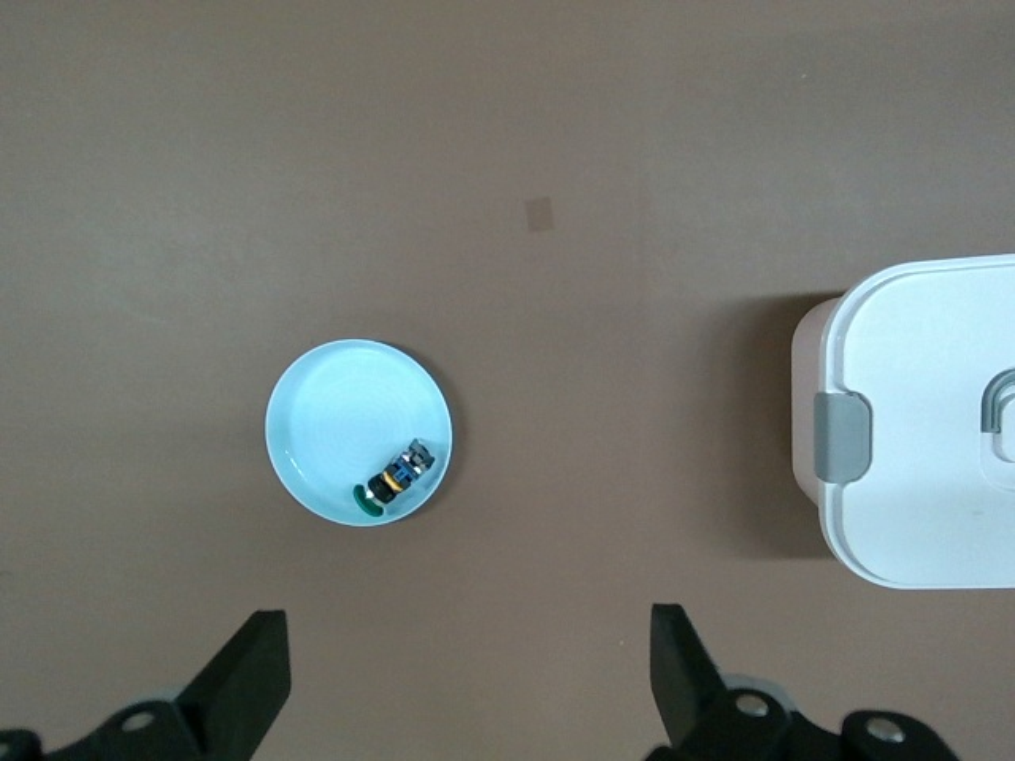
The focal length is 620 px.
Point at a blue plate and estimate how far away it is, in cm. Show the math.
Location: (333, 413)
Opposite edges: (265, 432), (452, 432)
Apparent size = 452 − 265 = 187 px
True size ≈ 18.7 cm
Depth = focal length × true size / apparent size = 620 × 18.7 / 187 = 62.0 cm
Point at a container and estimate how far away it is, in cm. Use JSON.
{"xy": [934, 428], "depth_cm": 42.8}
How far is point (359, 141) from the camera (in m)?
0.58
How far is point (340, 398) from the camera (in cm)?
60.9
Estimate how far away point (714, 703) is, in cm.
10.8
